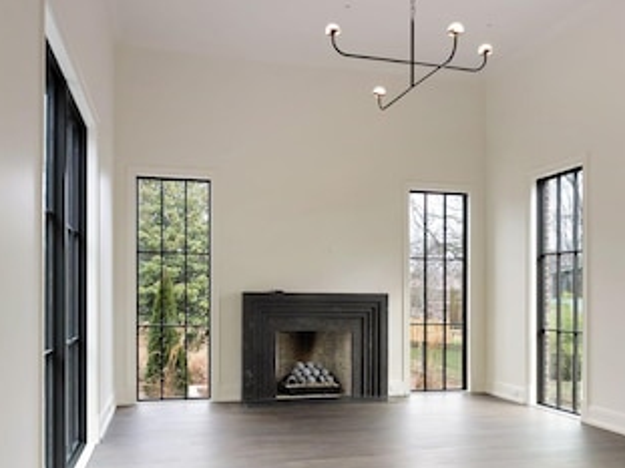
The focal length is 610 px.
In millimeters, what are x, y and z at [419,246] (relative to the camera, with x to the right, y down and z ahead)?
(1302, 168, 7506)

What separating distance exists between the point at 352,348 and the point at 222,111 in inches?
121

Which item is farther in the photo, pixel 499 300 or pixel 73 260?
pixel 499 300

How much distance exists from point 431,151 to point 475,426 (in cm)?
349

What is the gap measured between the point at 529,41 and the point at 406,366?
3.83 meters

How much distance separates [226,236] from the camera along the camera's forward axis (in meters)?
6.85

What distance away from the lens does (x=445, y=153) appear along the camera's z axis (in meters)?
7.63

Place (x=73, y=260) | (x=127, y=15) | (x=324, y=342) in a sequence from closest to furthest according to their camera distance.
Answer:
(x=73, y=260) → (x=127, y=15) → (x=324, y=342)

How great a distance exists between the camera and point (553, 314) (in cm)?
643

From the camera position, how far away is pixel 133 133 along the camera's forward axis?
672cm

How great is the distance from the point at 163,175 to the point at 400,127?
286cm

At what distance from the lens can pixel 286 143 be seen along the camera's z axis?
7.17 metres

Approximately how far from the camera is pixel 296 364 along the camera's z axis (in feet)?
23.4

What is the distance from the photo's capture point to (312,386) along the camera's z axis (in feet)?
23.0

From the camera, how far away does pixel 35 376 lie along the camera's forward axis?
2433mm

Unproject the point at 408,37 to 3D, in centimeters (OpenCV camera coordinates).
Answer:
(101, -203, 664)

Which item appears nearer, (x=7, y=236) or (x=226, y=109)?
(x=7, y=236)

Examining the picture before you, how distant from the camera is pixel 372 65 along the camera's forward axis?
7.35m

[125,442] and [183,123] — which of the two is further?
[183,123]

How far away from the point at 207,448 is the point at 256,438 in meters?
0.49

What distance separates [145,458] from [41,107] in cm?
270

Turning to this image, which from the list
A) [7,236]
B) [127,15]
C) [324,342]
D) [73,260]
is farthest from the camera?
[324,342]

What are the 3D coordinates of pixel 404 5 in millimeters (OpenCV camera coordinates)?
(860, -2105, 5951)
